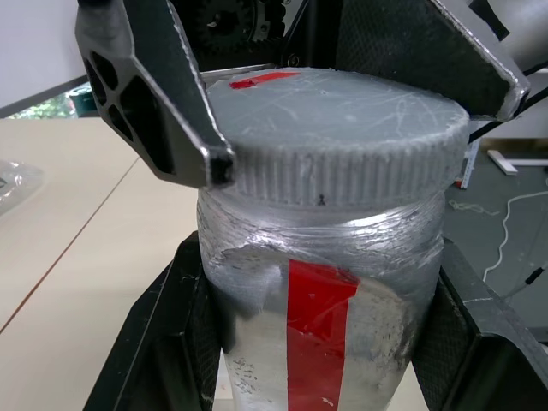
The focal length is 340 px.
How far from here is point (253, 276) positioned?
0.059m

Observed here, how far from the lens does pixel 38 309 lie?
0.925 ft

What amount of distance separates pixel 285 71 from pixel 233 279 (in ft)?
0.163

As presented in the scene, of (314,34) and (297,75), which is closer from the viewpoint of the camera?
(297,75)

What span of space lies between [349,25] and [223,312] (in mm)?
69

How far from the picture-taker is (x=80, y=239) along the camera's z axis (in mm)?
356

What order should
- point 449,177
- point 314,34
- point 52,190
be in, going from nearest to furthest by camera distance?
point 449,177, point 314,34, point 52,190

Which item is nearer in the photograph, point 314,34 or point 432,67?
point 432,67

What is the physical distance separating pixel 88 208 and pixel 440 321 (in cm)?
42.4

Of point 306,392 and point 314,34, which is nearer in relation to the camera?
point 306,392

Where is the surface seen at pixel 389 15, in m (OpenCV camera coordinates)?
(0.023, -0.037, 0.065)

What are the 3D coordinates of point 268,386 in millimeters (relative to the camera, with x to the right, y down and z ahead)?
(-1, 39, 72)

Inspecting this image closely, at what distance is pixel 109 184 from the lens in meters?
0.445

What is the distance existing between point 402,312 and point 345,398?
0.082 ft

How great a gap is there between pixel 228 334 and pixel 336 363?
0.023 m

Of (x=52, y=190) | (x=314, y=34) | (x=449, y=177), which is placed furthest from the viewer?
(x=52, y=190)

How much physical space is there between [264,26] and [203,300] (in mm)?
81

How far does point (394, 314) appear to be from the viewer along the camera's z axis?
0.198 ft

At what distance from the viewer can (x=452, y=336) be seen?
6.0 centimetres

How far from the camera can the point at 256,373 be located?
0.072 metres

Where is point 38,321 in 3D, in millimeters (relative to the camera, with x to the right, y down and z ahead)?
(-191, 95, 272)

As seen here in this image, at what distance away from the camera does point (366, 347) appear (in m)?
0.062

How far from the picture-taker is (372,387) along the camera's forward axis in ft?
0.231
